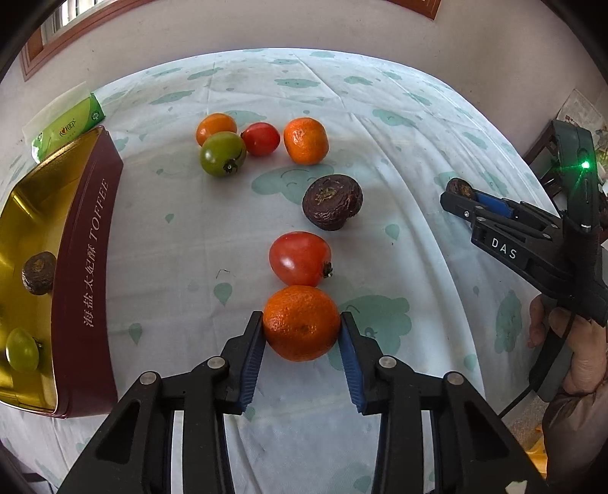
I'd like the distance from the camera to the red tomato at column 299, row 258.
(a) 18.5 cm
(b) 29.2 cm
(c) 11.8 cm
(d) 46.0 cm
(c) 11.8 cm
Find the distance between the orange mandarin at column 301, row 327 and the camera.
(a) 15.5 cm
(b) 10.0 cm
(b) 10.0 cm
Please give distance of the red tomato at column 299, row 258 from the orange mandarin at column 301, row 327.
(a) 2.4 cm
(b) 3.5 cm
(b) 3.5 cm
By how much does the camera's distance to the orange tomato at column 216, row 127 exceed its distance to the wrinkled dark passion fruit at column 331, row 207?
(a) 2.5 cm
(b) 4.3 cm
(a) 2.5 cm
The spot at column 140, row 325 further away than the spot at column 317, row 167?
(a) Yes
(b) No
(b) No
